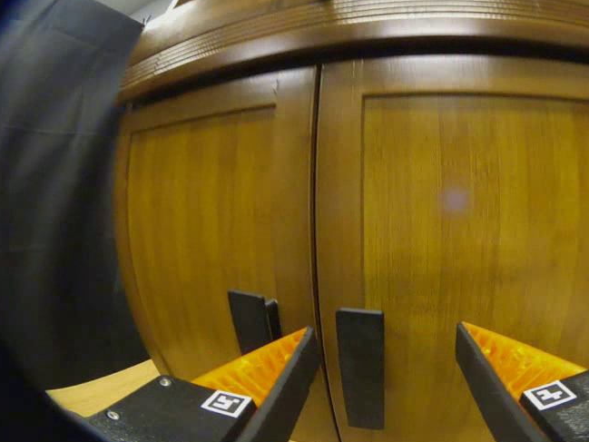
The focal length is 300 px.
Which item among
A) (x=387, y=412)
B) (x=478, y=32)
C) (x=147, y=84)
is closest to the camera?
(x=478, y=32)

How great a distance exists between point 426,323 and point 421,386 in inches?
2.88

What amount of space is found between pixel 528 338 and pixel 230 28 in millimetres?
408

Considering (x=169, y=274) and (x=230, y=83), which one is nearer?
(x=230, y=83)

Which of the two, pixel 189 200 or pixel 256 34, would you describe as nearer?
pixel 256 34

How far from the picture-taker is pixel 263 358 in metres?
0.123

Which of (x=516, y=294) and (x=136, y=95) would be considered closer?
(x=516, y=294)

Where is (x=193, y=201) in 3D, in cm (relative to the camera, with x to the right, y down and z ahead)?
(-9.8, -1.9, 26.8)

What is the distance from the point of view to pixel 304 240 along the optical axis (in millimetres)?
224

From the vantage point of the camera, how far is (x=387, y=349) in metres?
0.198

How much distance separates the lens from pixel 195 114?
261 mm

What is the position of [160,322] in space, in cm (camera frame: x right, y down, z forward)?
(-18.1, 14.7, 32.6)

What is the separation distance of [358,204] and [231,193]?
0.112 meters

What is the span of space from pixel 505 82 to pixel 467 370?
206 mm

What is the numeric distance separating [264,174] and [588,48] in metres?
0.294

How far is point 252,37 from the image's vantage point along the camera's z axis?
21.7cm

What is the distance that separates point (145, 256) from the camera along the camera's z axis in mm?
314

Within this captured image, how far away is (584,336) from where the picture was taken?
0.394 ft

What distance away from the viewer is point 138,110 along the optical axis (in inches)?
11.82

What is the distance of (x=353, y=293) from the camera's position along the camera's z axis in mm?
205

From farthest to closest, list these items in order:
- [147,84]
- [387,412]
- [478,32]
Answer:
[147,84] > [387,412] > [478,32]

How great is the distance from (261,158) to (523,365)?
23.0 cm

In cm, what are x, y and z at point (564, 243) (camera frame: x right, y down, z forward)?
(17.4, 2.4, 12.9)
